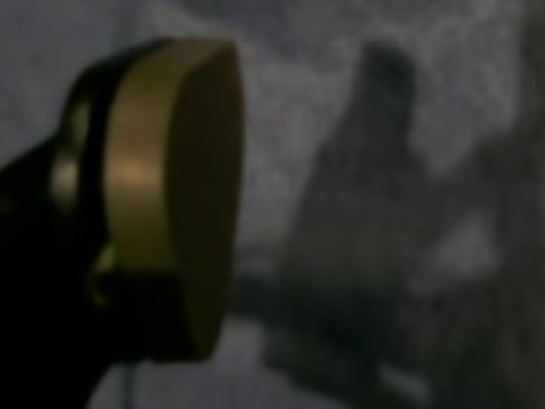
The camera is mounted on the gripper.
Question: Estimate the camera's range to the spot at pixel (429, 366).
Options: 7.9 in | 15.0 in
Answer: 7.9 in

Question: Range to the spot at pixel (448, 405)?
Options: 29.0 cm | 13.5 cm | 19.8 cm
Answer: 19.8 cm

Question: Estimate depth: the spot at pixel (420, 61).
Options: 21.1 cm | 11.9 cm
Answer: 21.1 cm

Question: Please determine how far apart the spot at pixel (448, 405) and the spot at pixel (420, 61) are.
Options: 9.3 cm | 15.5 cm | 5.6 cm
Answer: 9.3 cm

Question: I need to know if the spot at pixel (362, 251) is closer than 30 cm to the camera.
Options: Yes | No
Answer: Yes

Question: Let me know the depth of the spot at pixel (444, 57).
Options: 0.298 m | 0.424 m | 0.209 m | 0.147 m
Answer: 0.209 m

